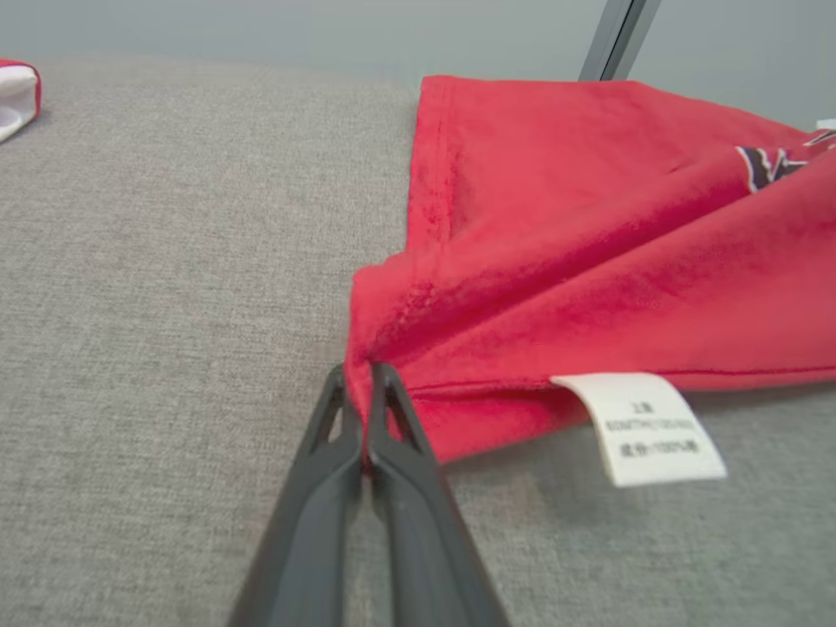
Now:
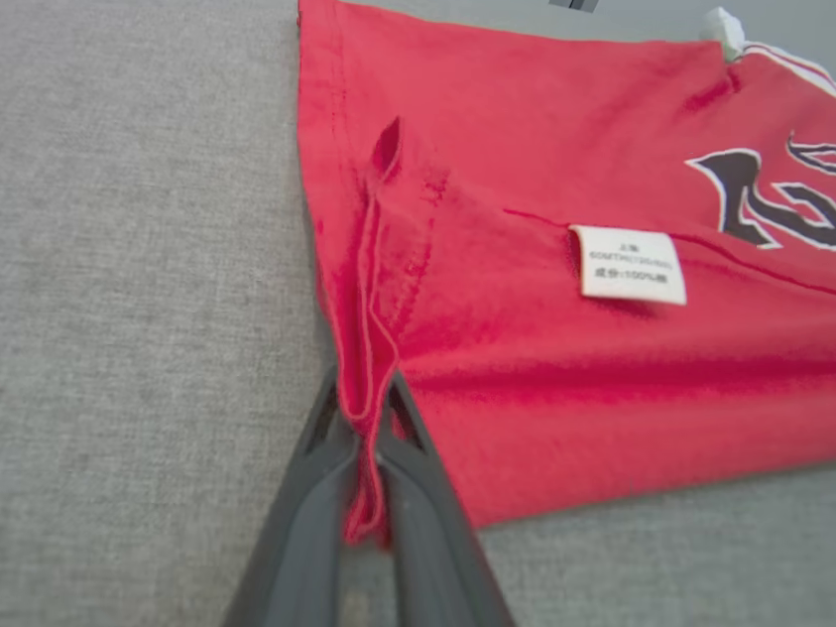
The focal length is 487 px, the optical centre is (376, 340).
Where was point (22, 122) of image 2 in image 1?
[69, 284]
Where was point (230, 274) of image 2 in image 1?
[271, 458]
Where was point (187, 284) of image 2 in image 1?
[228, 472]
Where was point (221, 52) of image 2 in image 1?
[262, 191]
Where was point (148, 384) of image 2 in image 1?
[186, 598]
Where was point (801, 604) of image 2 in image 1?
out of view
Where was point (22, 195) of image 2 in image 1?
[66, 371]
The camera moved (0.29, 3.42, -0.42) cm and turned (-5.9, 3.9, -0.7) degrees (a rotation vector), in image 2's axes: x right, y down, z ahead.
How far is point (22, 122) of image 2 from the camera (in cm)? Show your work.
In image 1: (69, 284)
Lens distortion: too large to triangulate
Depth by eye ~ 15.0 cm
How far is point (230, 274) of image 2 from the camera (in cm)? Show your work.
In image 1: (271, 458)
Lens distortion: small
With the camera's turn undone = (271, 458) rotated by (5.9, -3.9, 0.7) degrees = (237, 406)
Disparity in y = 406 - 274 = 132 px
Pixels from centre = 406 - 340 = 66 px
Depth = (focal length * move down - pixels from centre * move ahead) / disparity = (487 * 3.42 - 66 * (-0.42)) / 132 = (1665.54 - (-27.72)) / 132 = 1693.26 / 132 = 12.8 cm
